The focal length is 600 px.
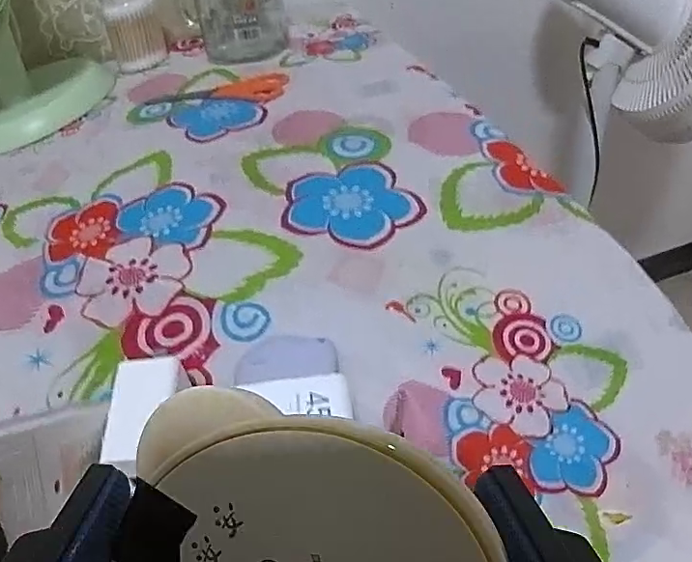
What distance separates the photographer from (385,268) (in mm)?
299

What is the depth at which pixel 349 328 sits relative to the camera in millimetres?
271

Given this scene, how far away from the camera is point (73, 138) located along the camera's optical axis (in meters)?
0.457

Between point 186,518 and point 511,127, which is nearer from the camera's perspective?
point 186,518

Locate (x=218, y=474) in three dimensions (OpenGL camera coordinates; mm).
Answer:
(-21, -32, -94)

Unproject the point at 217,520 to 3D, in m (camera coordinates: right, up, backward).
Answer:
(-0.021, -0.040, -0.093)

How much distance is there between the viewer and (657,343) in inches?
9.76

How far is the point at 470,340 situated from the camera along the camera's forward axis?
0.851 ft

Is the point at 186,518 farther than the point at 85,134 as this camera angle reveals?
No

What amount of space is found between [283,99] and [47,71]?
0.289 m

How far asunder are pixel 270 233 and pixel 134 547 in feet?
0.808

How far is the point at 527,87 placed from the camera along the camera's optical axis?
2.663 feet

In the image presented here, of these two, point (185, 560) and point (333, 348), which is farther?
point (333, 348)

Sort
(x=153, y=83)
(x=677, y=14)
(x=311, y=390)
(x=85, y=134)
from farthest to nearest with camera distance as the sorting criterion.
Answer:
(x=677, y=14) → (x=153, y=83) → (x=85, y=134) → (x=311, y=390)

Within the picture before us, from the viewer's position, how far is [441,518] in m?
0.084

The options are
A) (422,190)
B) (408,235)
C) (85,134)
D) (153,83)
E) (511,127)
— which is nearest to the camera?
(408,235)

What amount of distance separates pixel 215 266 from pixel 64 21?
45.2cm

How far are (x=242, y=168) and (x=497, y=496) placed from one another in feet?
1.055

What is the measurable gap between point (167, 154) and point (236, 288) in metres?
0.167

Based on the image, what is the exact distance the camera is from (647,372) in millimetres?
237

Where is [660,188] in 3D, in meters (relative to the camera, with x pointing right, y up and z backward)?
(0.627, 0.190, -1.059)

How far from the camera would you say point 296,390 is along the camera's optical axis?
21.5 cm

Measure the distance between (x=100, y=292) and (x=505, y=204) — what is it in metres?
0.232
